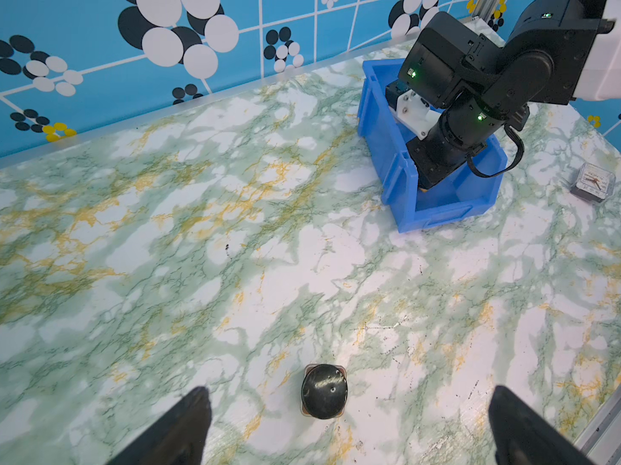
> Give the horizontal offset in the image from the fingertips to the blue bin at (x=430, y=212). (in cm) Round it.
right: 13 cm
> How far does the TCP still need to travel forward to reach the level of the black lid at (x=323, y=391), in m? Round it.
0.11 m
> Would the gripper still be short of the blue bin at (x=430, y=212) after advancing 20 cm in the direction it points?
yep
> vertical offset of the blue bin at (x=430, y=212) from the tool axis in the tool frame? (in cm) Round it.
down: 6 cm
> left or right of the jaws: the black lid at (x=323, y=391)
left
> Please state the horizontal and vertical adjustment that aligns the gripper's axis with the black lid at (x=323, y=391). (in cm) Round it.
left: 2 cm, down: 15 cm
